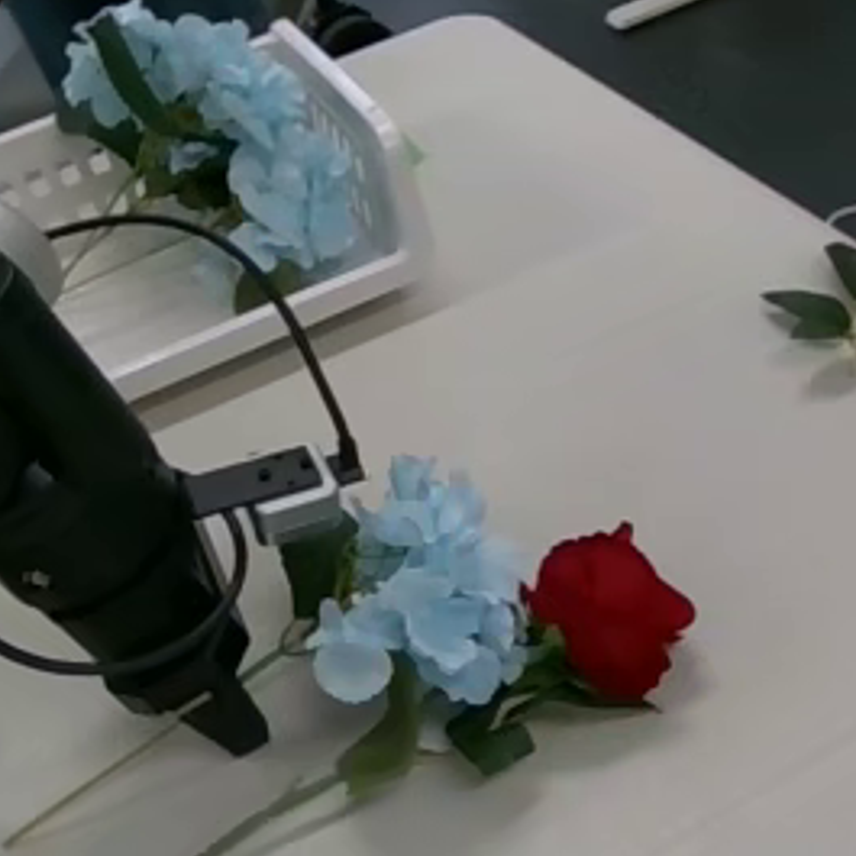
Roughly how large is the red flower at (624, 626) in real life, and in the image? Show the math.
Actual span ≈ 7.9 cm
Endpoints: (560, 544), (664, 676)
Apparent span = √((664 − 560)² + (676 − 544)²) = 168 px
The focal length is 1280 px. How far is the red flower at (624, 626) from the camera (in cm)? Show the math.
Distance from the camera = focal length × actual span / apparent span = 1280 × 7.9 / 168 = 60.2 cm
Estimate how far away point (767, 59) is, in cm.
262.0
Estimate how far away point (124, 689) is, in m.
0.568
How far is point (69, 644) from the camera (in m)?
0.704
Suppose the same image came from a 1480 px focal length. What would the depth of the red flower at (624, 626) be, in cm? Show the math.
Distance from the camera = focal length × actual span / apparent span = 1480 × 7.9 / 168 = 69.6 cm
